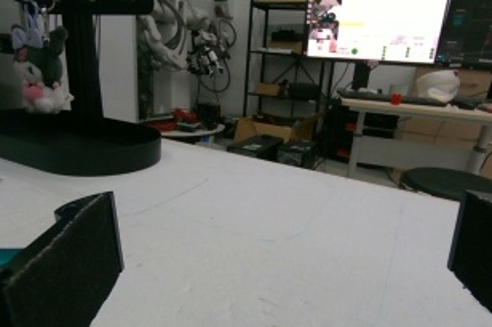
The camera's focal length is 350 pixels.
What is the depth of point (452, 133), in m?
2.20
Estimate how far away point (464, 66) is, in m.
1.56
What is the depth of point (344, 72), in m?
3.09
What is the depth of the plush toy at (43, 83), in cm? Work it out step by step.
Actual size ≈ 10.9 cm
Opposite edges: (39, 33), (46, 112)
Apparent size = √((46 − 39)² + (112 − 33)²) = 79 px
Depth = focal length × actual size / apparent size = 350 × 10.9 / 79 = 48.3 cm
